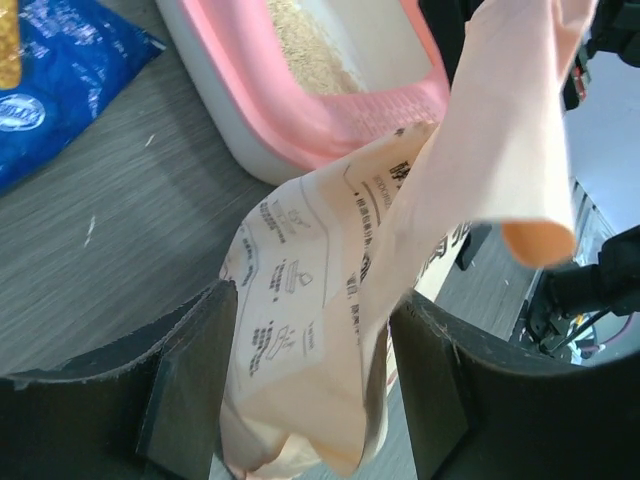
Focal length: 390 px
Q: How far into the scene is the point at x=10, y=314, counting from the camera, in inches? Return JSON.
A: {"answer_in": 9.3}
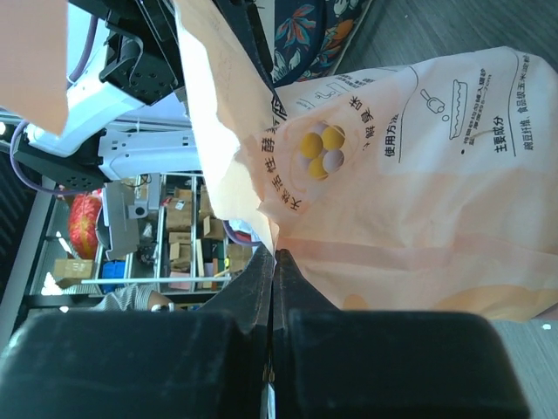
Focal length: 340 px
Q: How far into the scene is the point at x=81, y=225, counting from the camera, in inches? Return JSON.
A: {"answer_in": 146.0}
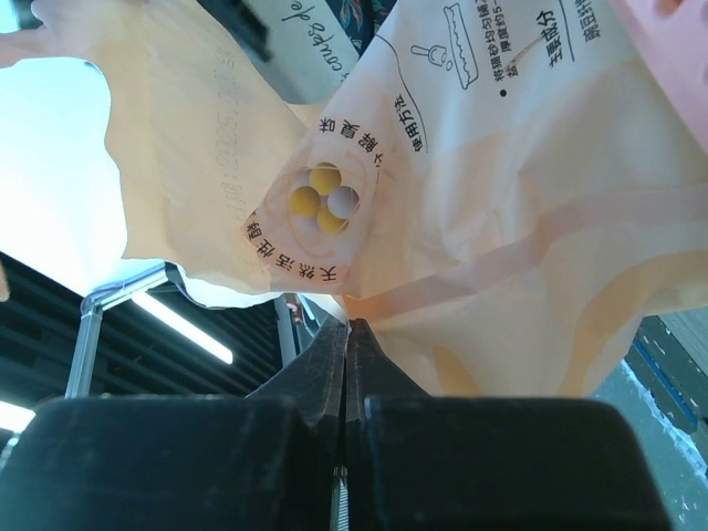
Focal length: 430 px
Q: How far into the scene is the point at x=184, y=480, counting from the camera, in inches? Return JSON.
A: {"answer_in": 1.2}
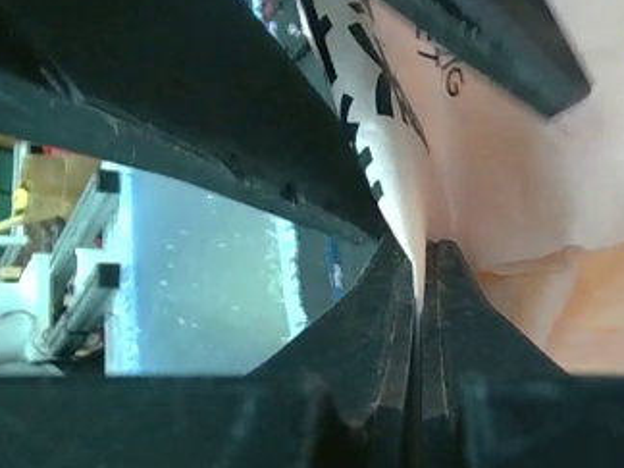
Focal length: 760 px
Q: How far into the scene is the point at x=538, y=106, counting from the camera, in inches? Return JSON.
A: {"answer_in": 4.6}
